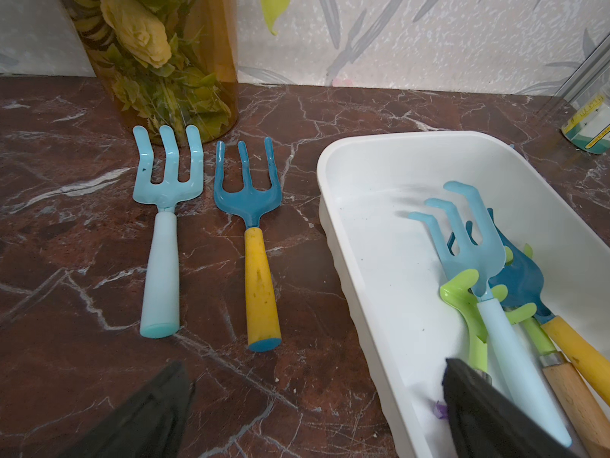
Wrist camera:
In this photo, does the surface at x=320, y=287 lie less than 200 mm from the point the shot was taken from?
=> No.
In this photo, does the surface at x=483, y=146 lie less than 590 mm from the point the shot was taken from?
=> Yes.
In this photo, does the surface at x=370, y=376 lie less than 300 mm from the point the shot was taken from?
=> Yes.
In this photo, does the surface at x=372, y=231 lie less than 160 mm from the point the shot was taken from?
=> No.
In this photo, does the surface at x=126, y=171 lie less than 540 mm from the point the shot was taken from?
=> Yes.
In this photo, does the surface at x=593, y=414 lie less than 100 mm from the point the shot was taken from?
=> No.
